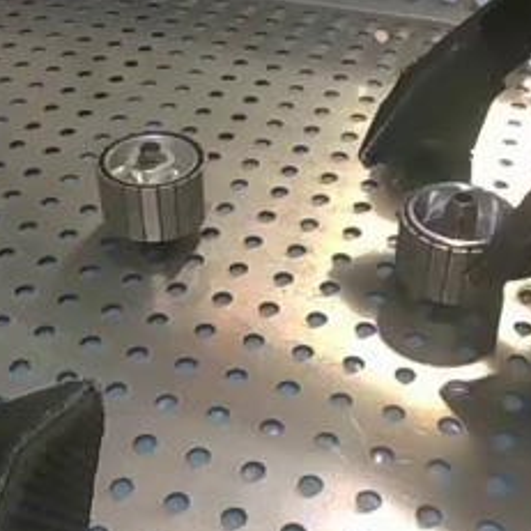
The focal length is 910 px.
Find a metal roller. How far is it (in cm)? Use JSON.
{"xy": [152, 171], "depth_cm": 28.0}
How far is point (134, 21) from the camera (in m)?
0.419
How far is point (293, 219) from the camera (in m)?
0.304
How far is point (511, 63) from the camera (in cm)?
28.7
